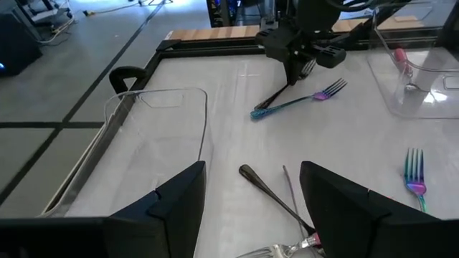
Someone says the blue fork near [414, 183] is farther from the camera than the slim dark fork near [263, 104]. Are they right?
no
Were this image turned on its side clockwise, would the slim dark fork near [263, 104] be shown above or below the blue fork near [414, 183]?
above
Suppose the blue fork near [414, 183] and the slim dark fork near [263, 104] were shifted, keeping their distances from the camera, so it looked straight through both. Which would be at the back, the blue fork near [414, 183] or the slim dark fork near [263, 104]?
the slim dark fork
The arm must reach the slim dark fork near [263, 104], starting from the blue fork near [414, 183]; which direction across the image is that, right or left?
left
